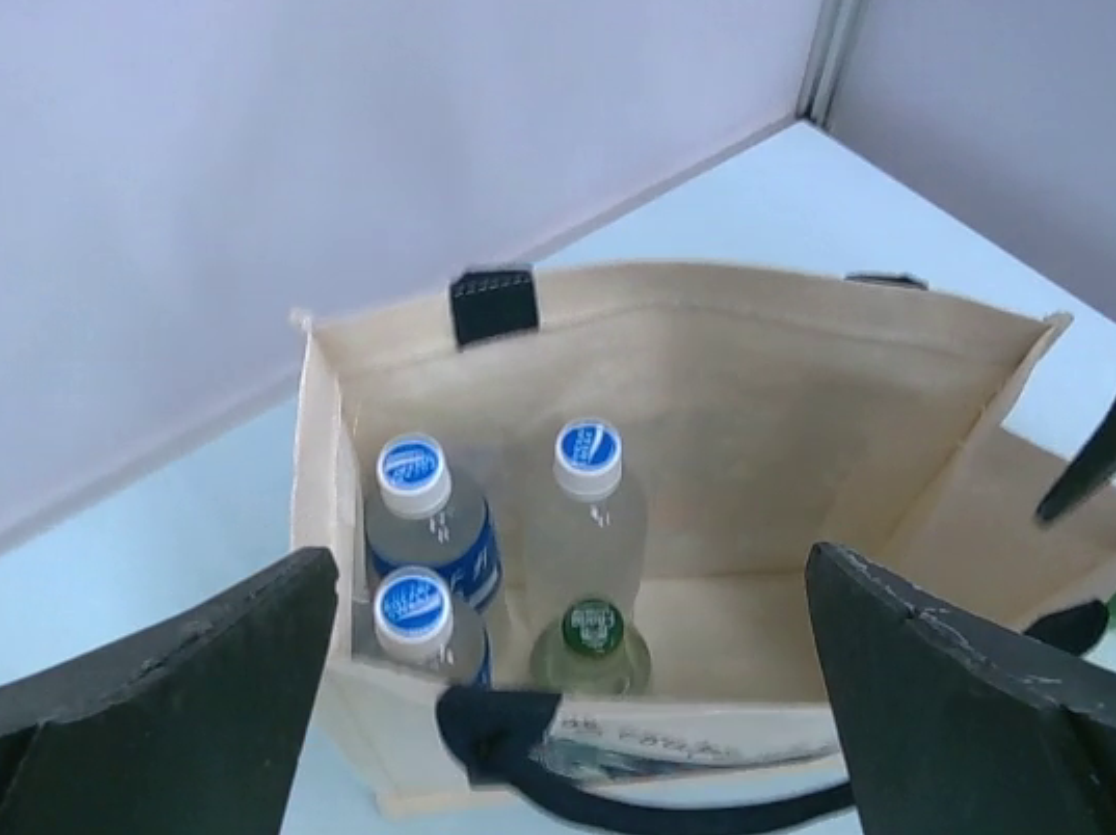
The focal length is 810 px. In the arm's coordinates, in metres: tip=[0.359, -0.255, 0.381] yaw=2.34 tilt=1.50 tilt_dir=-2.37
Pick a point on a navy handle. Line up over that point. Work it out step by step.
Navy handle: at (530, 736)
Going straight down, the gripper lands at: (576, 821)
Error right in the image ≈ -0.015 m
Error up in the image ≈ 0.010 m
Image right, in the arm's axes = (cos(yaw), sin(yaw)) = (cos(2.34), sin(2.34)) = (-0.696, 0.718)
Image up, in the arm's axes = (-sin(yaw), cos(yaw)) = (-0.718, -0.696)
Move = error right × image right + error up × image up = -0.015 × (-0.696, 0.718) + 0.010 × (-0.718, -0.696) = (0.003, -0.018) m
New position = tip + move = (0.359, -0.255) + (0.003, -0.018) = (0.362, -0.273) m
Length of the move = √(0.003² + (-0.018)²) = 0.018 m
Lined up before the move (within 0.02 m)? 0.018 < 0.02, so yes
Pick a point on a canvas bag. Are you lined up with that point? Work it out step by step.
Canvas bag: at (780, 399)
Going straight down, the gripper lands at: (576, 821)
Error right in the image ≈ 0.107 m
Error up in the image ≈ 0.200 m
Image right, in the arm's axes = (cos(yaw), sin(yaw)) = (cos(2.34), sin(2.34)) = (-0.696, 0.718)
Image up, in the arm's axes = (-sin(yaw), cos(yaw)) = (-0.718, -0.696)
Move = error right × image right + error up × image up = 0.107 × (-0.696, 0.718) + 0.200 × (-0.718, -0.696) = (-0.218, -0.062) m
New position = tip + move = (0.359, -0.255) + (-0.218, -0.062) = (0.141, -0.317) m
Length of the move = √((-0.218)² + (-0.062)²) = 0.227 m
Lined up (within 0.02 m)? 0.227 ≥ 0.02, so no
